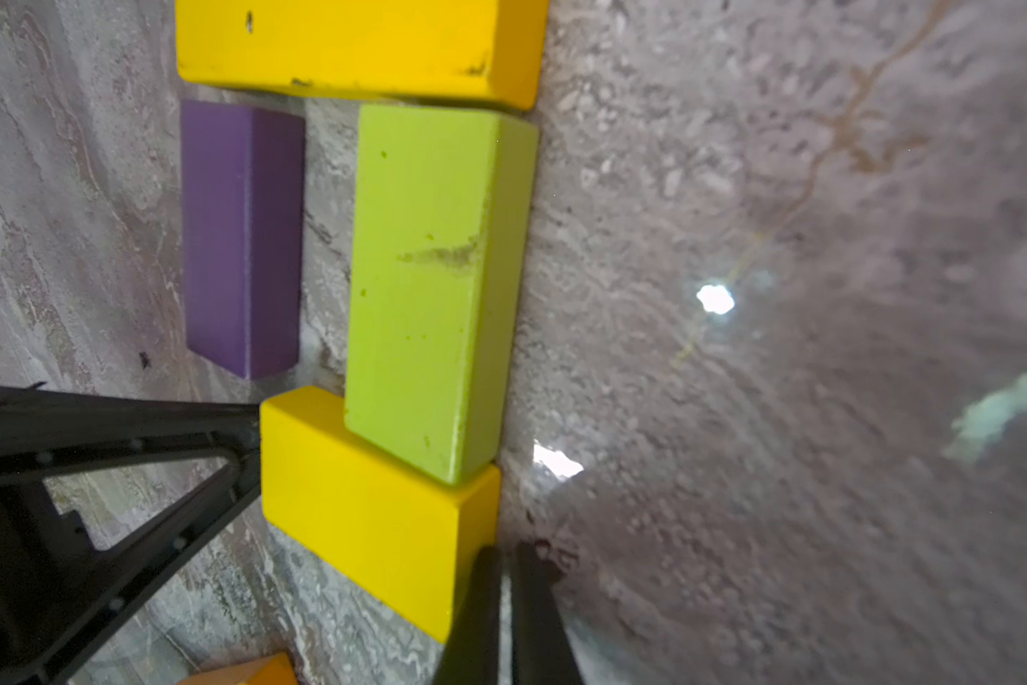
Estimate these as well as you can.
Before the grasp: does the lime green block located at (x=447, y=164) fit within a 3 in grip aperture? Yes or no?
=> yes
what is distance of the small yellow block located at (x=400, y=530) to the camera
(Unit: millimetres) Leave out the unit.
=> 93
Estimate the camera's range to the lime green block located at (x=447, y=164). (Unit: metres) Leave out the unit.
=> 0.08
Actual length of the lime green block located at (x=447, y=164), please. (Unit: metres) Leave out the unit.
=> 0.06
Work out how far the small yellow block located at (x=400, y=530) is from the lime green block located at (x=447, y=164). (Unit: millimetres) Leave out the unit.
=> 66
